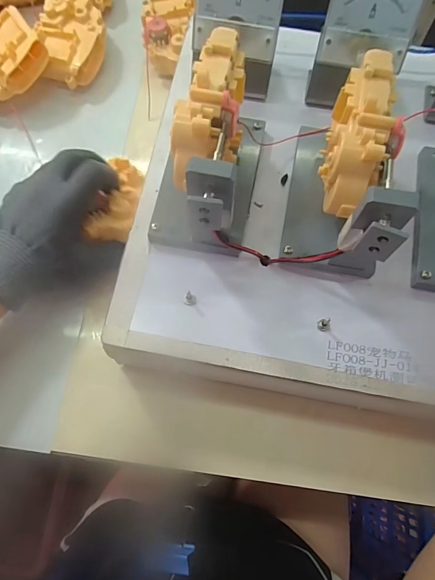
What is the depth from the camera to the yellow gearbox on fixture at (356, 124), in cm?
22.6
